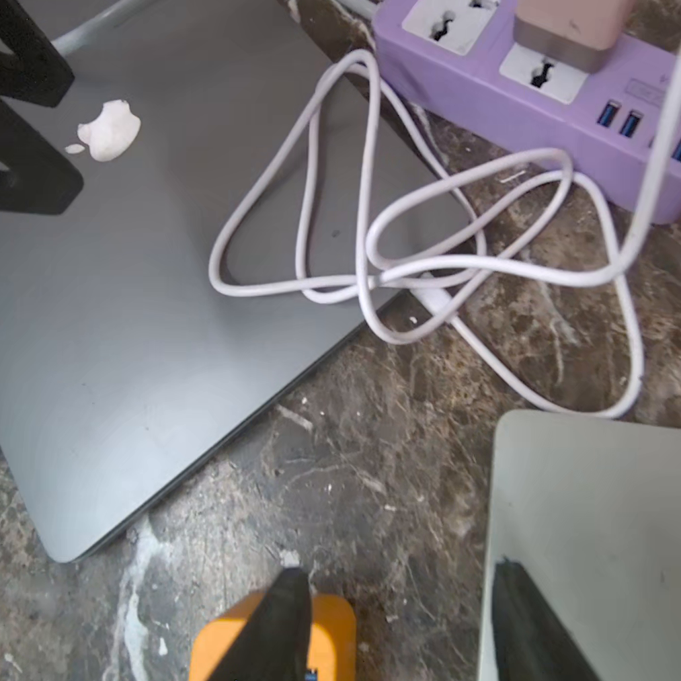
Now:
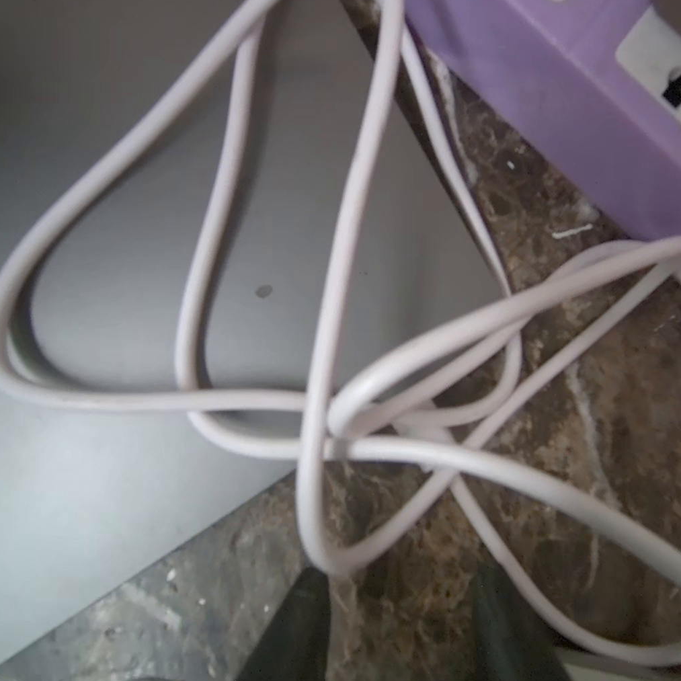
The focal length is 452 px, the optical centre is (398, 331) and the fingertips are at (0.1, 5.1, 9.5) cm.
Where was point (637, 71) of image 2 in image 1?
[513, 75]
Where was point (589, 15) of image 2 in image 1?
[482, 56]
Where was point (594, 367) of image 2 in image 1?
[540, 250]
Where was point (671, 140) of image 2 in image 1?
[540, 104]
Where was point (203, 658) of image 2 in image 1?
[326, 444]
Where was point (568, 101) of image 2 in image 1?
[483, 103]
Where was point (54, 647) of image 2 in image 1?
[248, 443]
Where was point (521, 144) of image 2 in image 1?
[472, 137]
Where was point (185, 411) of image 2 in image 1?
[302, 290]
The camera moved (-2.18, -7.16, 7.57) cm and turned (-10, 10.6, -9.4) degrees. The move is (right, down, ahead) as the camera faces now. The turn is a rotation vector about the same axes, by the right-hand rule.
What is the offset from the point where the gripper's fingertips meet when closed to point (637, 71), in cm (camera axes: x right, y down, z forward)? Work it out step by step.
Same point in image 1: (513, 75)
Lens distortion: small
Corrected for the turn = (513, 75) rotated by (10, -10.6, 9.4) degrees = (485, -10)
Parallax in x = 485 − 637 = -152 px
Pixels from centre = 485 − 398 = 87 px
Depth = (focal length × move right − pixels from centre × move ahead) ÷ parallax = (452 × (-2.18) − 87 × 7.57) ÷ (-152) = (-985.36 − 658.59) ÷ (-152) = -1643.95 ÷ (-152) = 10.8 cm
Right of the camera ≈ 5.7 cm
Down from the camera ≈ -5.8 cm
From the fingertips = (right, down, depth) − fingertips = (5.7, -5.8, 10.8) − (0.1, 5.1, 9.5) = (5.6, -10.9, 1.3) cm
Is that point where the fingertips would close? no
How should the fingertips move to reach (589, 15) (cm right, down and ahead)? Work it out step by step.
Same point in image 1: (482, 56)
Lens distortion: small
Corrected for the turn = (482, 56) rotated by (10, -10.6, 9.4) degrees = (458, -42)
Parallax in x = 458 − 589 = -131 px
Pixels from centre = 458 − 398 = 60 px
Depth = (focal length × move right − pixels from centre × move ahead) ÷ parallax = (452 × (-2.18) − 60 × 7.57) ÷ (-131) = (-985.36 − 454.2) ÷ (-131) = -1439.56 ÷ (-131) = 11.0 cm
Right of the camera ≈ 4.7 cm
Down from the camera ≈ -7.2 cm
From the fingertips = (right, down, depth) − fingertips = (4.7, -7.2, 11.0) − (0.1, 5.1, 9.5) = (4.6, -12.3, 1.5) cm
Is that point where the fingertips would close? no
